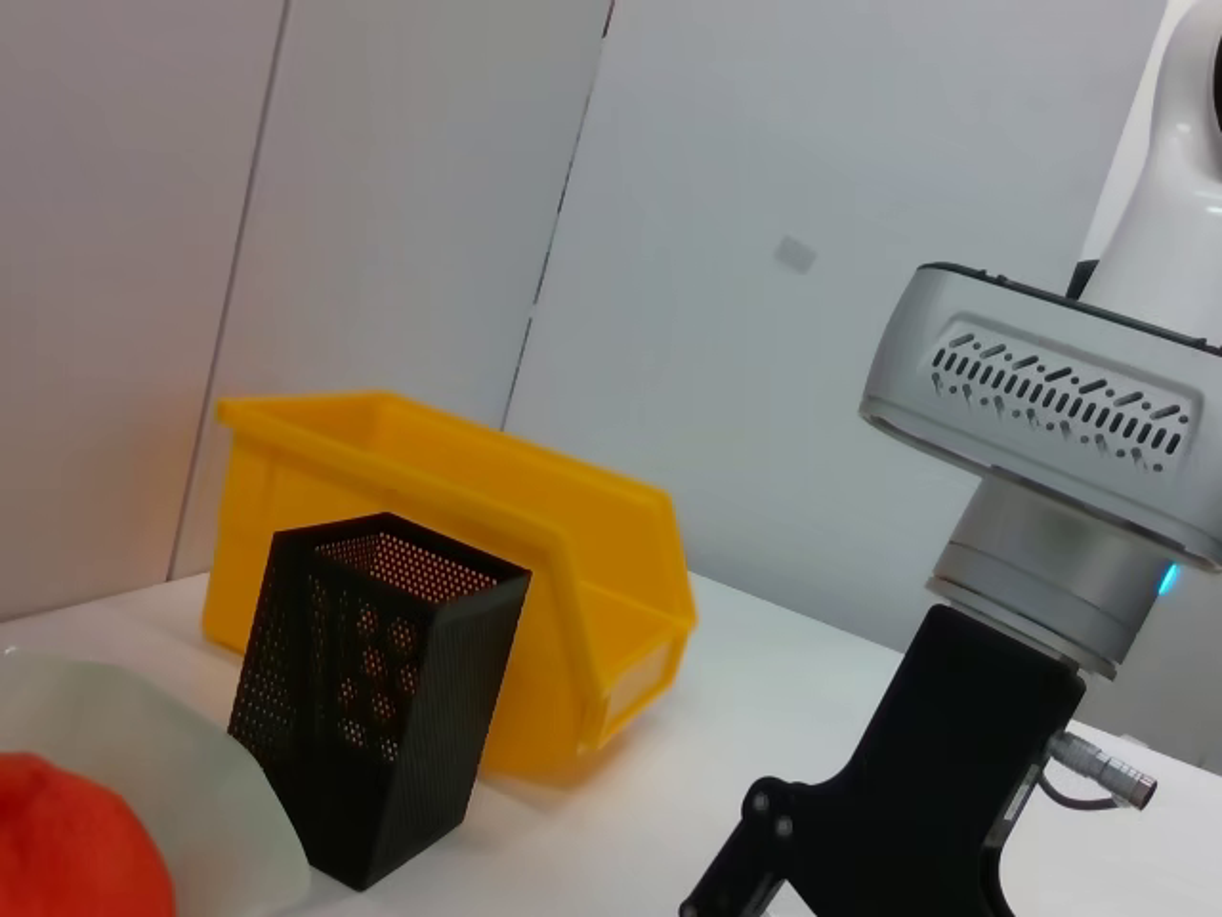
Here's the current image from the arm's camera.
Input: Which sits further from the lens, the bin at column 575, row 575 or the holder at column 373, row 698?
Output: the bin
